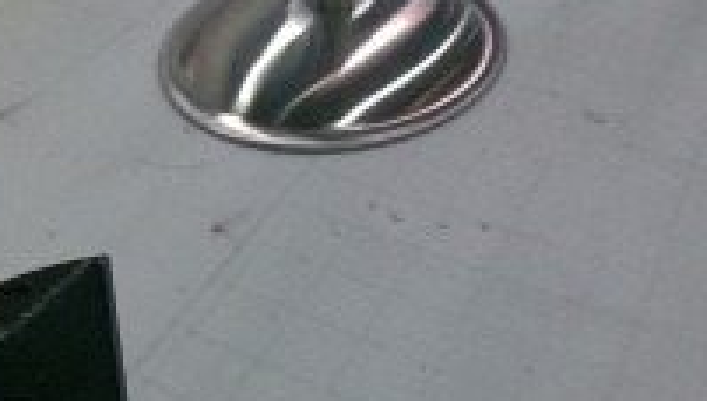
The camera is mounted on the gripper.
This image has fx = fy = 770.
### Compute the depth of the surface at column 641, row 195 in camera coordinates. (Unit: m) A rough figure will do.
about 0.26 meters

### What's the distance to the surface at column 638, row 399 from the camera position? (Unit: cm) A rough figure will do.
about 20 centimeters

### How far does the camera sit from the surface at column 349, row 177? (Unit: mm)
about 274 millimeters

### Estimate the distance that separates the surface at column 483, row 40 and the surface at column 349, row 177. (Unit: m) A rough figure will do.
about 0.10 meters

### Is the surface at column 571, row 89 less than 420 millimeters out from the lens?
yes

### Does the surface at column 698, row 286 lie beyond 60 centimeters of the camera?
no

